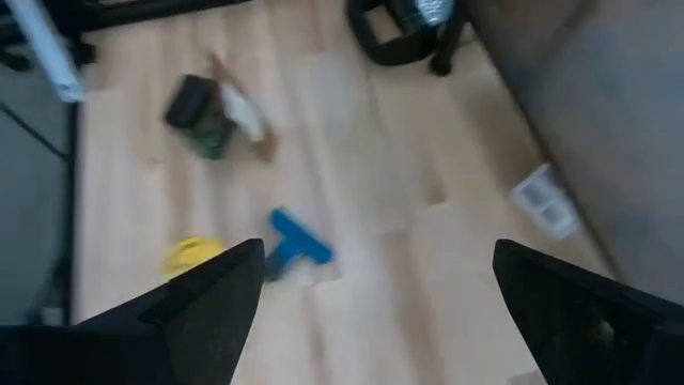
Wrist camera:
How far from the tips of my gripper is the reddish-brown packet? (Unit: inches) I estimate 10.3 in.
How far from the tips of my gripper is the yellow-lidded jar? (Unit: inches) I estimate 7.8 in.
How far from the tips of my gripper is the small dark grey box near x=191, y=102? (Unit: inches) I estimate 11.6 in.
